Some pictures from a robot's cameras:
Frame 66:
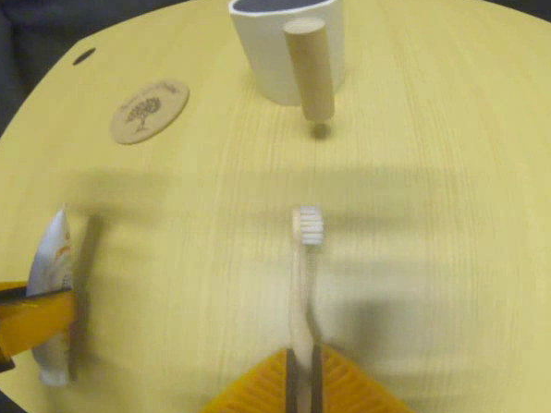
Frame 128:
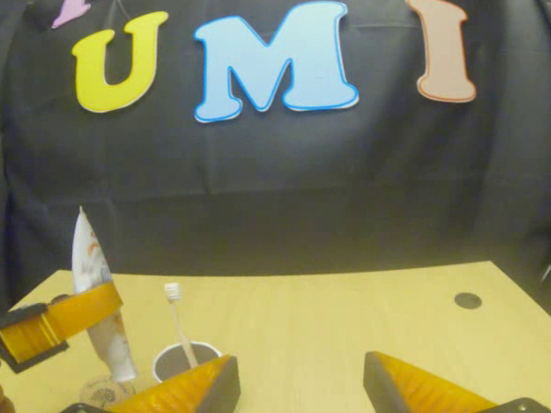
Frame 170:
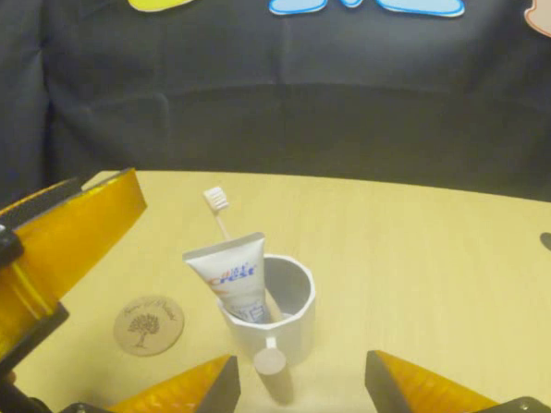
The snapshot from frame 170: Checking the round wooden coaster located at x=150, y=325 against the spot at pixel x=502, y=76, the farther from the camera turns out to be the spot at pixel x=502, y=76.
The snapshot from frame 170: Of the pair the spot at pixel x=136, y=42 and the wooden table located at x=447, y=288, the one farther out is the spot at pixel x=136, y=42.
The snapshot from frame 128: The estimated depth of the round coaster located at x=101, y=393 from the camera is 26.2 centimeters.
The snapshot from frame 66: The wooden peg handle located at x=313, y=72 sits 14.9 centimeters from the camera.
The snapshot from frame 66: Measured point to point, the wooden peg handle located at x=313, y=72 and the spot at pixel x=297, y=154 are 7.7 centimeters apart.
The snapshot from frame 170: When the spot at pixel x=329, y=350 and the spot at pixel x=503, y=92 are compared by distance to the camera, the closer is the spot at pixel x=329, y=350.
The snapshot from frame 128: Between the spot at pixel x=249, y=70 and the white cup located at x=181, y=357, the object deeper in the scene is the spot at pixel x=249, y=70.
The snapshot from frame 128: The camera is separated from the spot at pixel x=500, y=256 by 57.7 centimeters.
